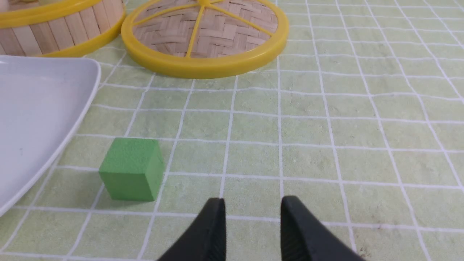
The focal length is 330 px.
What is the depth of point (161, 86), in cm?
36.9
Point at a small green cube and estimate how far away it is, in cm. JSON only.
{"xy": [131, 169], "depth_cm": 23.8}
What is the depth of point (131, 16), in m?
0.458
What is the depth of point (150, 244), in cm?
23.3
